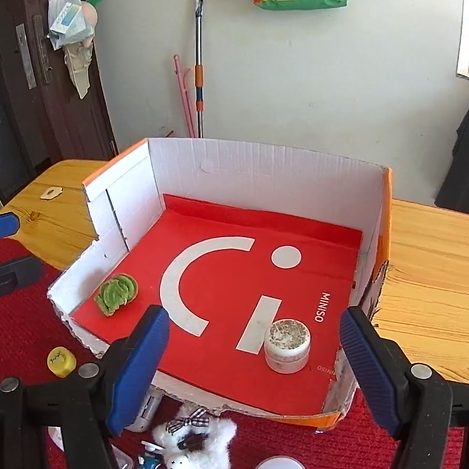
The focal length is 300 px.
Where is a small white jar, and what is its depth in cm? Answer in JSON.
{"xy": [287, 345], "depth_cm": 20.5}
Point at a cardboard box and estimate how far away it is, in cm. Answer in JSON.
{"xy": [265, 166], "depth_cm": 31.0}
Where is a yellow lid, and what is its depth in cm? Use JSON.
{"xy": [61, 361], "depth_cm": 21.9}
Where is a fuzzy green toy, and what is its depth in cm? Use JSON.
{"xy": [117, 294], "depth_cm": 25.9}
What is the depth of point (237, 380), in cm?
21.7
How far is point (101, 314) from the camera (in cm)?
26.7
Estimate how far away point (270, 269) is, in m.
0.313
